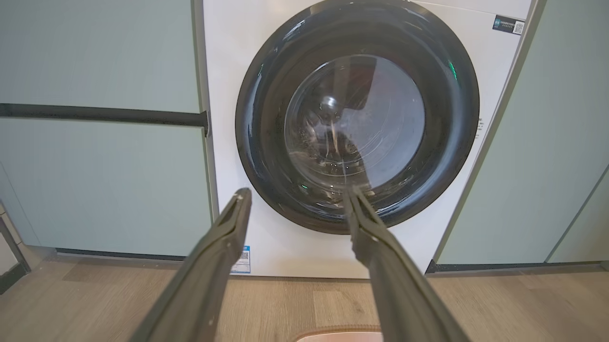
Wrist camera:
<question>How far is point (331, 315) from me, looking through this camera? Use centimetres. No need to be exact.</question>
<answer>62 cm</answer>
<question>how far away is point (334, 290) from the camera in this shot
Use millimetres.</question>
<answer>689 mm</answer>
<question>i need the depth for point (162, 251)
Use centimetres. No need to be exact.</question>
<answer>65 cm</answer>
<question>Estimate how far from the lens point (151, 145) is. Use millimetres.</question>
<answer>505 mm</answer>
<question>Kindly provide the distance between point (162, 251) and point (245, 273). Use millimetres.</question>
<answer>244 mm</answer>
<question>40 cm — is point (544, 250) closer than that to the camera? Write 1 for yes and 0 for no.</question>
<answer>0</answer>
